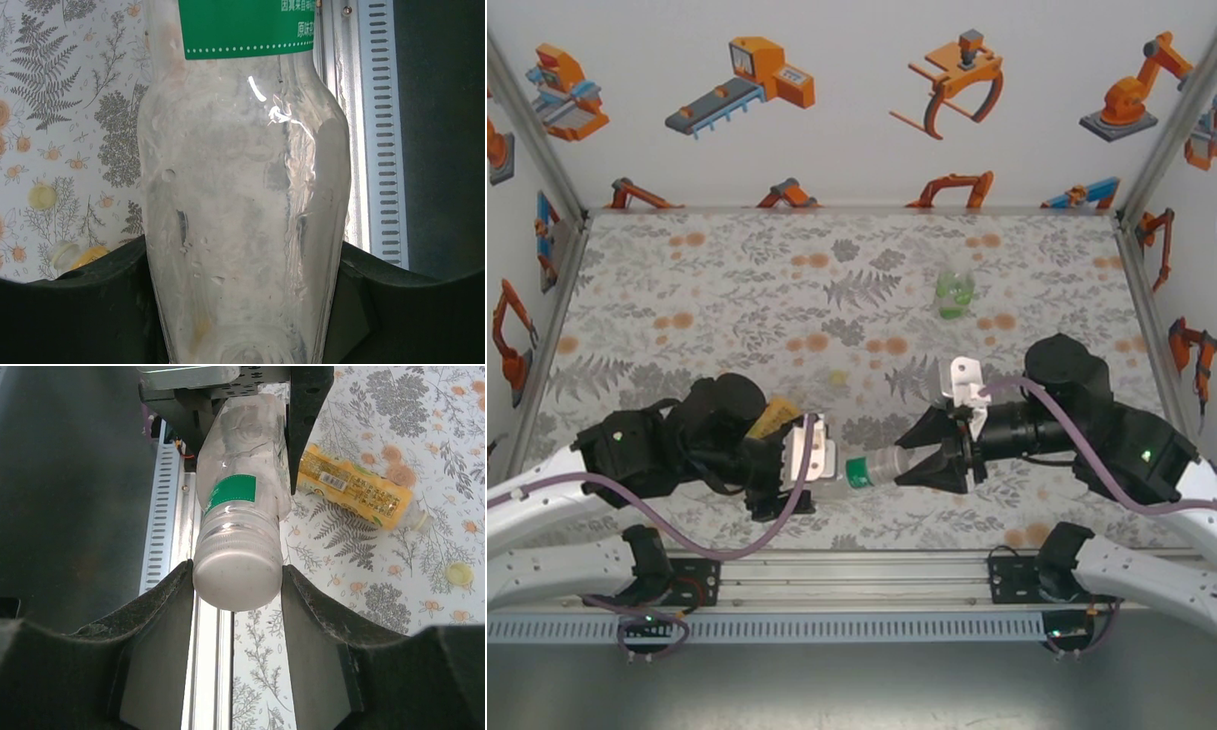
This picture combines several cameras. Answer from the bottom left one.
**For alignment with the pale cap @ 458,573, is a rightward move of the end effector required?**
Yes.

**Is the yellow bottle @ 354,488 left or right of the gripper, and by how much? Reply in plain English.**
In the left-right direction, the yellow bottle @ 354,488 is displaced from the claw by 15.0 cm to the right.

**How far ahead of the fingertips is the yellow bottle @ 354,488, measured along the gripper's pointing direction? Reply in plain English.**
The forward distance from the fingertips along the gripper's pointing direction to the yellow bottle @ 354,488 is 24.2 cm.

